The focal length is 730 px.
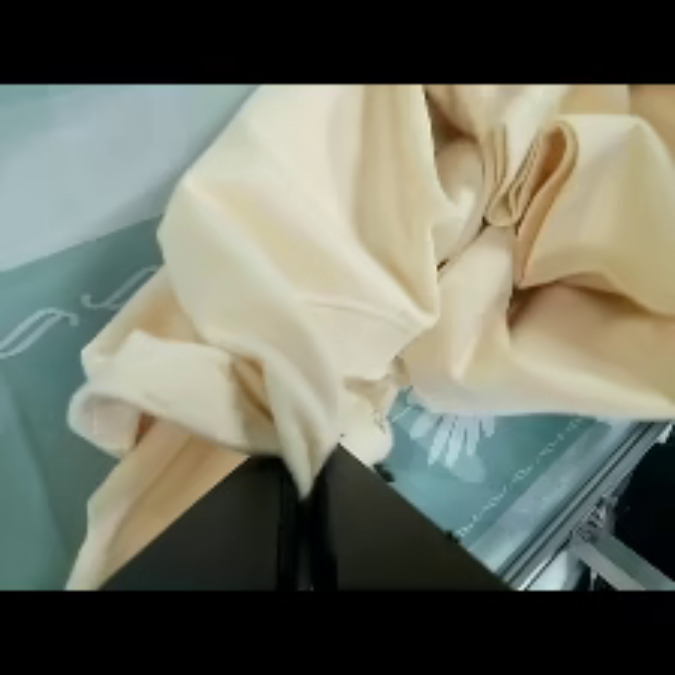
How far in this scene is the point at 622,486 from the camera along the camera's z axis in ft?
1.88

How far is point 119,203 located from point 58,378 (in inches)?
2.11

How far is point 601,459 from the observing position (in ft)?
1.85

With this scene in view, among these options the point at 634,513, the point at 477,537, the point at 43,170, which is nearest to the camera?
the point at 43,170

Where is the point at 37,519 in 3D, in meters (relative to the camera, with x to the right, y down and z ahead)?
(-0.083, 0.051, 0.217)

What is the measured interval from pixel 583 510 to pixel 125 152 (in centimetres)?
45.4

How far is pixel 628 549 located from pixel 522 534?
0.10 m

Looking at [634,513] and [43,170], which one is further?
[634,513]

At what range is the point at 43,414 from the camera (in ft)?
0.69

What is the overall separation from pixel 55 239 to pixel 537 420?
0.34m

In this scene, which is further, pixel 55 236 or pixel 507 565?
pixel 507 565

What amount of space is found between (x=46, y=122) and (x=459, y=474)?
29.3cm

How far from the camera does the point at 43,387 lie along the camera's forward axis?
8.15 inches

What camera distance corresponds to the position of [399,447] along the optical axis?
0.35m

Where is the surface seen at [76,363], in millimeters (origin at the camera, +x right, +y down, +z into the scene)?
(-70, 4, 212)

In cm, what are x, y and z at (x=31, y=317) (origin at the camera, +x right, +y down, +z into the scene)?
(-7.8, -0.9, 19.9)

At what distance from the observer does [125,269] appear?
0.21 m

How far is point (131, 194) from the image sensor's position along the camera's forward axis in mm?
210

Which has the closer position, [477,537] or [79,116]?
[79,116]

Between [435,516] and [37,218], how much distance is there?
0.28m

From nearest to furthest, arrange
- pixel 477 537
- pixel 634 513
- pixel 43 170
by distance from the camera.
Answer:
1. pixel 43 170
2. pixel 477 537
3. pixel 634 513

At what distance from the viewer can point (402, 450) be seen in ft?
1.16

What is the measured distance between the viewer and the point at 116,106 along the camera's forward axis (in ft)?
0.65
